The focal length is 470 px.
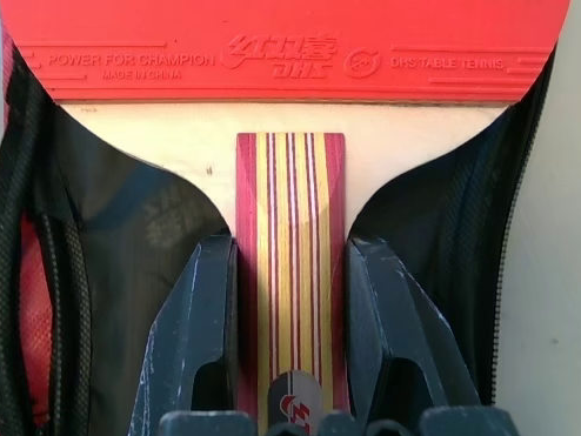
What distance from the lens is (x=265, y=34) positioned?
4.14 inches

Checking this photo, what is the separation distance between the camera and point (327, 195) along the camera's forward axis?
0.108 meters

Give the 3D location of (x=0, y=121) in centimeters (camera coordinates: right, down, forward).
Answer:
(-10.0, -3.3, 15.1)

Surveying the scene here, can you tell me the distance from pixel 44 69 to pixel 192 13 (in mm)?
37

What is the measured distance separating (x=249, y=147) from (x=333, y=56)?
0.093 ft

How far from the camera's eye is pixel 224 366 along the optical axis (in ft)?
0.246

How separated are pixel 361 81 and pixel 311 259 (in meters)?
0.043

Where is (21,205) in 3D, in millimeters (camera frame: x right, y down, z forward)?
(-82, -4, 134)

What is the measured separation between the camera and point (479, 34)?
0.110m

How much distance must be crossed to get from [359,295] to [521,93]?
0.205ft

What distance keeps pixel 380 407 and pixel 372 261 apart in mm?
31

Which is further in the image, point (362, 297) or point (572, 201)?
point (572, 201)

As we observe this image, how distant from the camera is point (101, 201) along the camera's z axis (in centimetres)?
13.6

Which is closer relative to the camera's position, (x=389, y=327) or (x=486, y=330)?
(x=389, y=327)

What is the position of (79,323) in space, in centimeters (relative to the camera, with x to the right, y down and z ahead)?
(-6.1, 3.1, 12.9)

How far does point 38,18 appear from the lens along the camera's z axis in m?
0.101

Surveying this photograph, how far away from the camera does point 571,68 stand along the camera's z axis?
0.493ft

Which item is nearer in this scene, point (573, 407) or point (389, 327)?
point (389, 327)

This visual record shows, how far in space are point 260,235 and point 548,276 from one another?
86mm

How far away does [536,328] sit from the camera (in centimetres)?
13.4

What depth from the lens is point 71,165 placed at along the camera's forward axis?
139 mm
